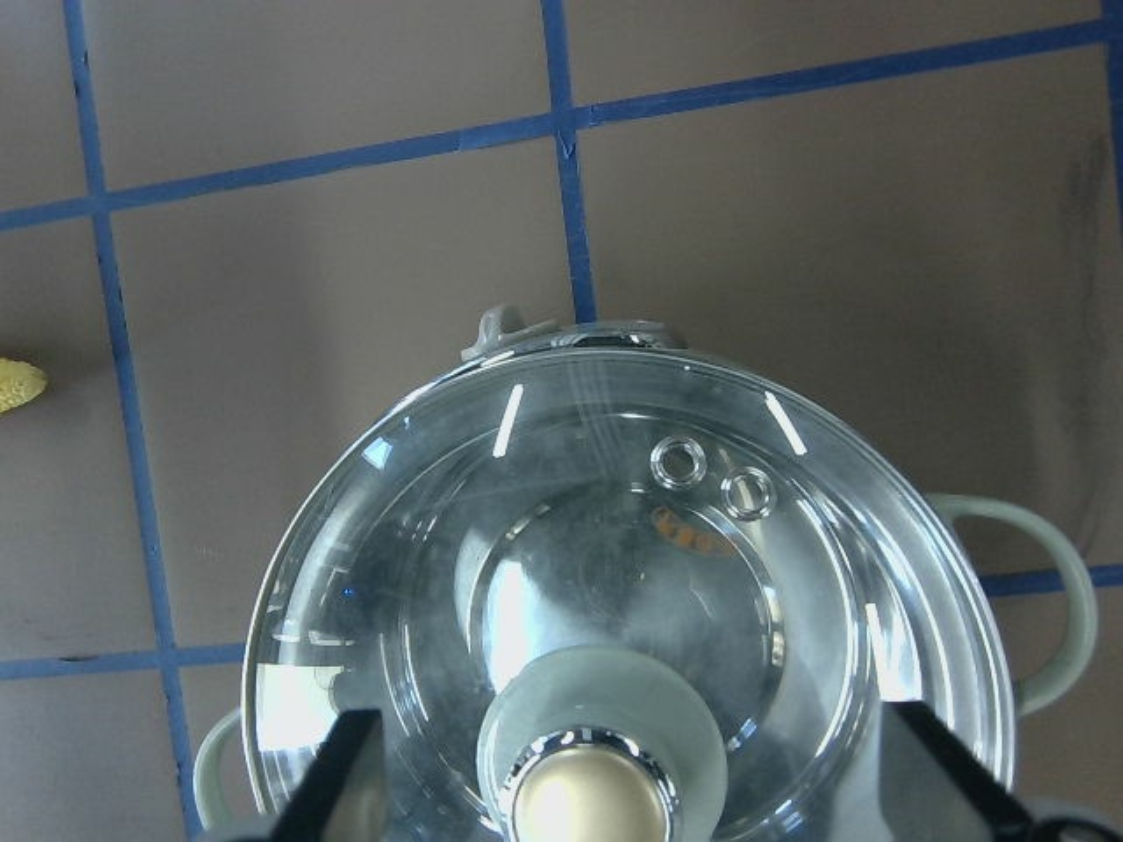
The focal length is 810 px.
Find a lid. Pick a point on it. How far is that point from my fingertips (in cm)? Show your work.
Where the fingertips would meet: pixel (627, 720), depth ~ 16.0 cm
Lid: pixel (650, 500), depth ~ 29.0 cm
Ahead = object depth - fingertip depth = 29.0 - 16.0 = 13.0 cm
Right of the fingertips ~ 1.7 cm
Down from the fingertips ~ -3.0 cm
Total distance = sqrt(ahead**2 + right**2 + down**2) = sqrt(13.0**2 + 1.7**2 + (-3.0)**2) = 13.4 cm
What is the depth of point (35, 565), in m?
0.435
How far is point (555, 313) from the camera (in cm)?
39.0
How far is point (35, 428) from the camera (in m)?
0.430
